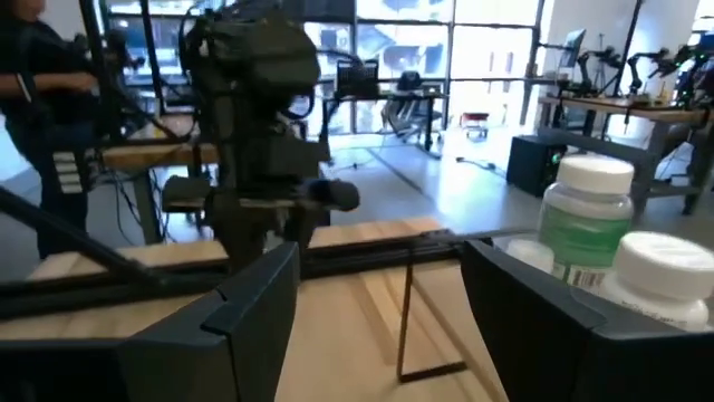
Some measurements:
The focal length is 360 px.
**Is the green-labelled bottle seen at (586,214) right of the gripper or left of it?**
Right.

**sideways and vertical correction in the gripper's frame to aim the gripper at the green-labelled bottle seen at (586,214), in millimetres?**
Right by 164 millimetres, down by 52 millimetres.

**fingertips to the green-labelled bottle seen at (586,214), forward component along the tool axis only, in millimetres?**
Approximately 154 millimetres.

